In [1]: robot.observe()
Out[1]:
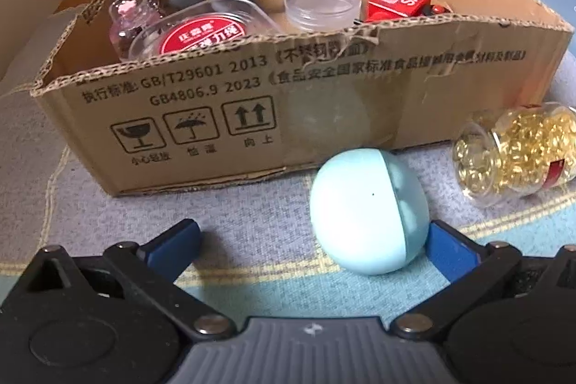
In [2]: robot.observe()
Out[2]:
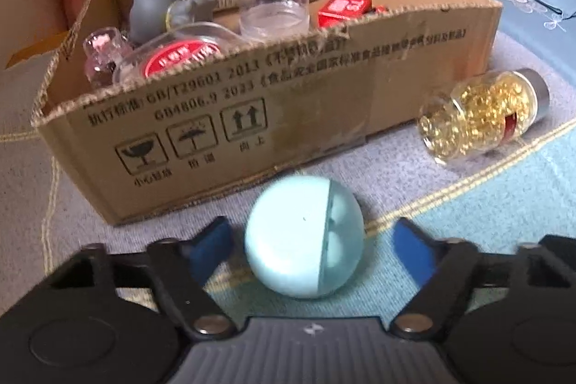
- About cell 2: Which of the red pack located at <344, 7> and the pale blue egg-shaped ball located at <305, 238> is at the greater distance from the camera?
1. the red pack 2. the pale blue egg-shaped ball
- 1
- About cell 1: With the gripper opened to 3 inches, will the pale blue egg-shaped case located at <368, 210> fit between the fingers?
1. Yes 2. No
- 1
